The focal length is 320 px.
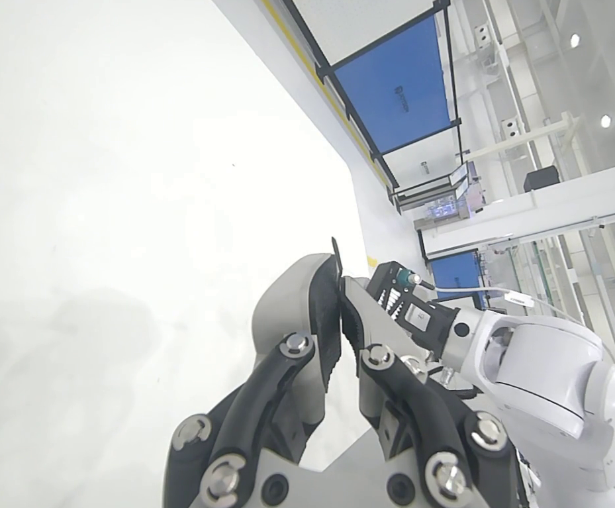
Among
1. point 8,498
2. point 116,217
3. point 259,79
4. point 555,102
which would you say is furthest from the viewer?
point 555,102

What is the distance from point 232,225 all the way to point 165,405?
0.181 m

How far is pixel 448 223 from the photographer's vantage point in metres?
4.651

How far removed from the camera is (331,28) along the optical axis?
2.398 meters

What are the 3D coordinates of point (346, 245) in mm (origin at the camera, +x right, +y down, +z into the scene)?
(84, -15, 609)

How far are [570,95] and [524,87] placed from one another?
2.401 feet

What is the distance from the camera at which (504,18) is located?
501.9cm

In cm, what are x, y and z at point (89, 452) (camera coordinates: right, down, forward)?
(-12.3, 11.3, 17.4)

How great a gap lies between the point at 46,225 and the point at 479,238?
5022 millimetres

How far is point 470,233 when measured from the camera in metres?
4.414

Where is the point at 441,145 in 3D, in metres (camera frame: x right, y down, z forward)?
(1.640, -1.302, 3.519)

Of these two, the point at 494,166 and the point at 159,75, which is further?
the point at 494,166

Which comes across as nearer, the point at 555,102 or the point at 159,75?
the point at 159,75

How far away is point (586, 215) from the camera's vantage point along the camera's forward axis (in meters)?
3.474

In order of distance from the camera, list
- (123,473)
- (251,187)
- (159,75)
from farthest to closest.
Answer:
(251,187), (159,75), (123,473)

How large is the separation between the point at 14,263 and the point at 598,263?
6.619 m

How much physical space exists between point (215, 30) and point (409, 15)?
255.3cm

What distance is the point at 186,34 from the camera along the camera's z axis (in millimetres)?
355

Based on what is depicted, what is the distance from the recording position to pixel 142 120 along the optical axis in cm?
27.5

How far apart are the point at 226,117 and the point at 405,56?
277.7 centimetres

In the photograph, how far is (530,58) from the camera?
4.902 metres

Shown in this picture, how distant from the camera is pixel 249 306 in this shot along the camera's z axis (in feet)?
1.044

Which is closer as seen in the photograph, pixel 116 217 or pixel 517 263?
pixel 116 217
